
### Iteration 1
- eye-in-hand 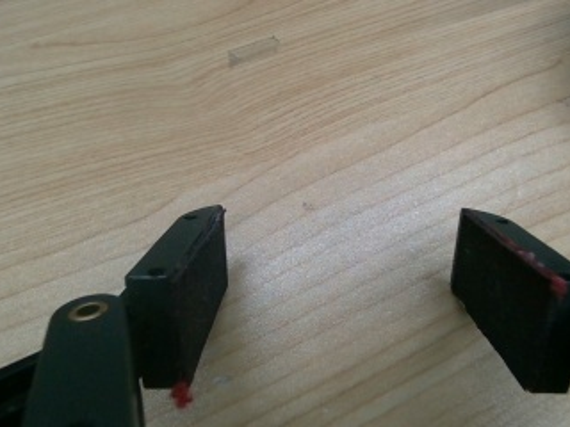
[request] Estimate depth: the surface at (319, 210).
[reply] Roughly 0.118 m.

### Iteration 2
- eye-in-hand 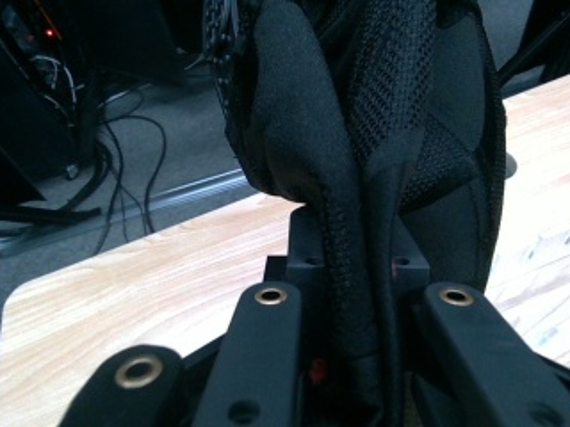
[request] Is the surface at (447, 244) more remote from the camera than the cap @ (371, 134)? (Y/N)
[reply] Y.
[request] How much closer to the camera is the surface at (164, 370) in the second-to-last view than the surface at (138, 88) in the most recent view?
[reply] 1.676 m.
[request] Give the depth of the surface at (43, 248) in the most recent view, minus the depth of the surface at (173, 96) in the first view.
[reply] 1.141 m.
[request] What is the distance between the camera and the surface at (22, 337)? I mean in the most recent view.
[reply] Roughly 0.391 m.
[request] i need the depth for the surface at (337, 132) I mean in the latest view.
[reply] Roughly 0.080 m.
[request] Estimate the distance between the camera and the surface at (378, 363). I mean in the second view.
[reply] Roughly 0.076 m.
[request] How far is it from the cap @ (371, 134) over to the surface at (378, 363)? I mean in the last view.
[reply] Roughly 0.047 m.
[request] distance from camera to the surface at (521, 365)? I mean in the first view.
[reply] Roughly 0.068 m.
